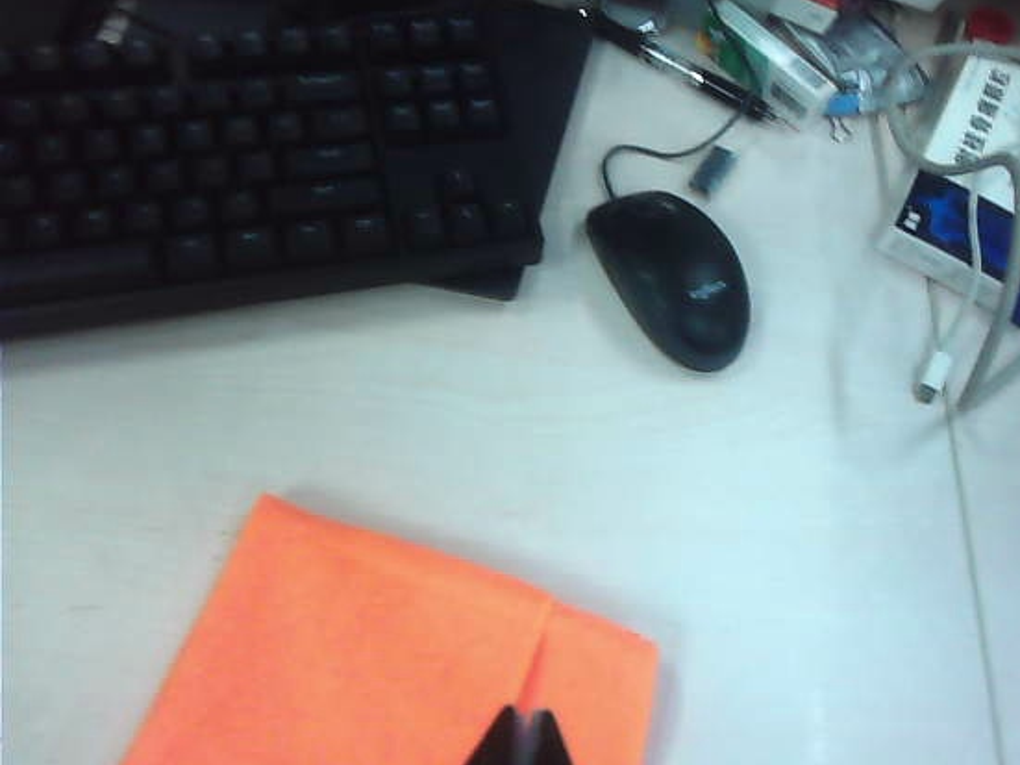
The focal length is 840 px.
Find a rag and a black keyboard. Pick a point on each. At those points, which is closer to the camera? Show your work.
Rag: at (373, 680), depth ~ 31.6 cm
Black keyboard: at (243, 123), depth ~ 38.4 cm
Comparison: 31.6 < 38.4
Answer: rag
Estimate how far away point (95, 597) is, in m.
0.33
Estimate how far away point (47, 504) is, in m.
0.34
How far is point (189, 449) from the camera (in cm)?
36.1
